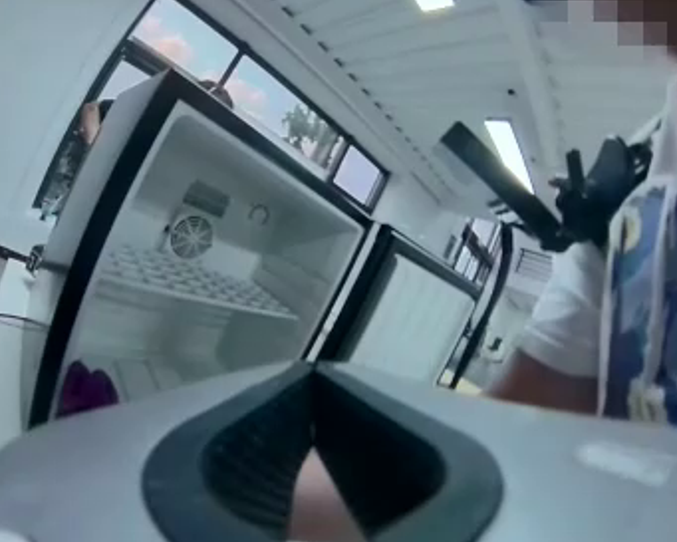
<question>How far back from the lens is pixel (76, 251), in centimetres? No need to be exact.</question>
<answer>21 cm</answer>
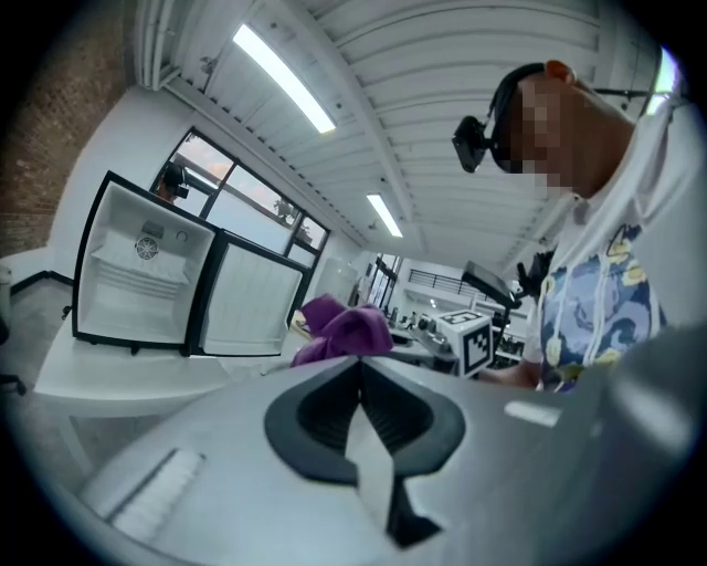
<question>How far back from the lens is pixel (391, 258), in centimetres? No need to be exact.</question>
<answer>436 cm</answer>
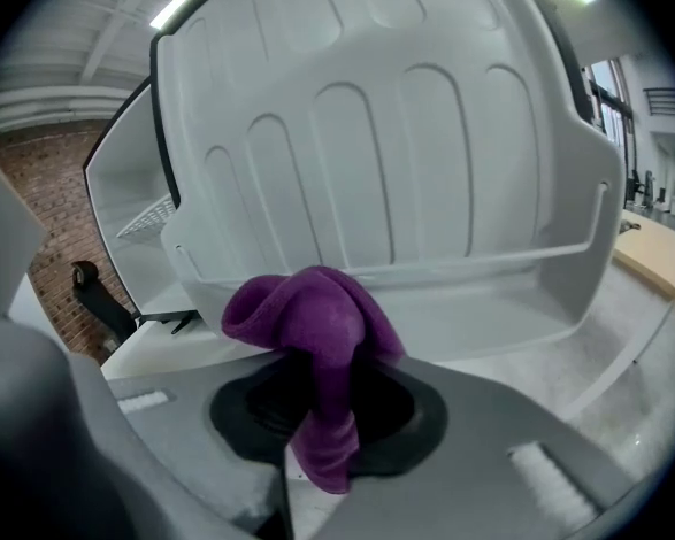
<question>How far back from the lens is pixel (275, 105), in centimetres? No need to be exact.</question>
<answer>9 cm</answer>
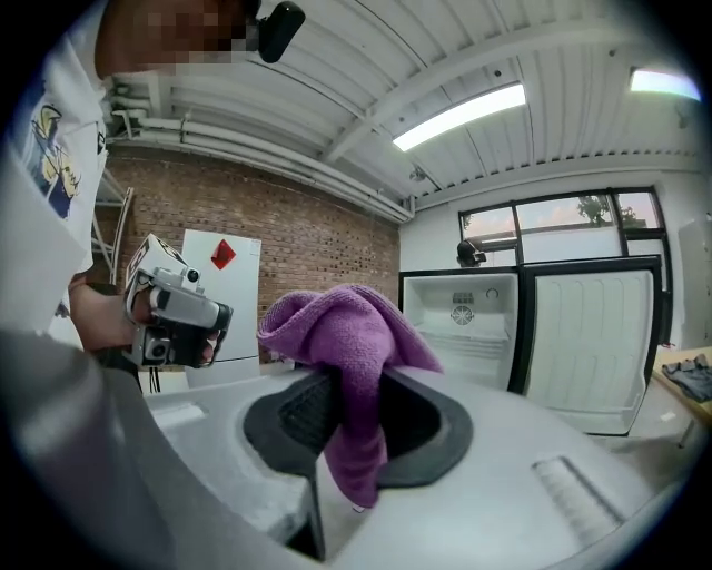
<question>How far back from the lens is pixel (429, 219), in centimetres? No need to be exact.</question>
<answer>279 cm</answer>
